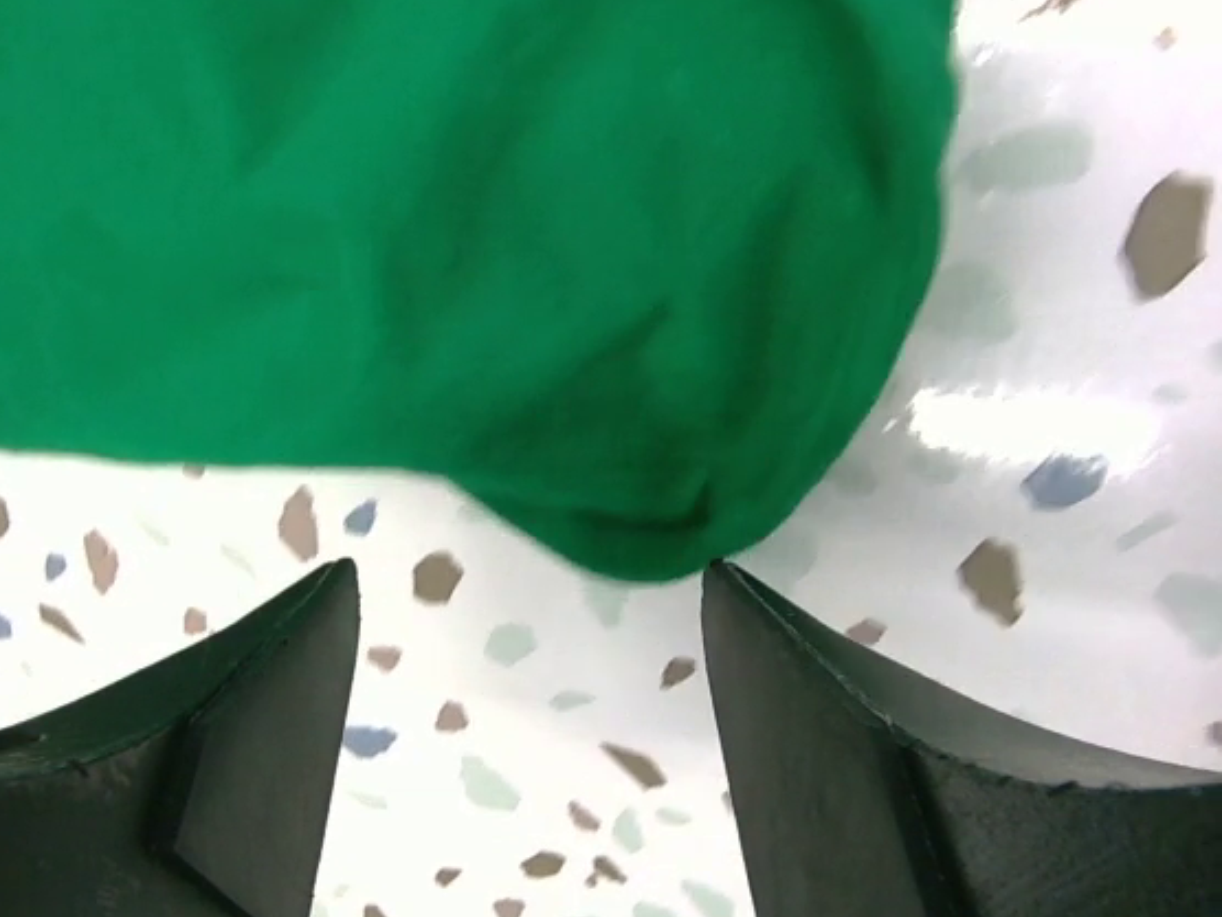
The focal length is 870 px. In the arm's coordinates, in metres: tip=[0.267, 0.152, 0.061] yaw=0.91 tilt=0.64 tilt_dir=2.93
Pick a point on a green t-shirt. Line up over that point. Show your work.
Green t-shirt: at (554, 225)
Going straight down, the gripper lands at: (589, 507)
Gap right in the image ~ -0.008 m
Gap up in the image ~ 0.058 m
Image right, in the arm's axes = (cos(yaw), sin(yaw)) = (cos(0.91), sin(0.91)) = (0.614, 0.790)
Image up, in the arm's axes = (-sin(yaw), cos(yaw)) = (-0.790, 0.614)
Move = gap right * image right + gap up * image up = -0.008 * (0.614, 0.790) + 0.058 * (-0.790, 0.614) = (-0.051, 0.029) m
New position = tip + move = (0.267, 0.152) + (-0.051, 0.029) = (0.216, 0.181) m
Distance to move = sqrt((-0.051)**2 + 0.029**2) = 0.059 m
Lined up before the move (within 0.02 m)? 0.059 >= 0.02, so no
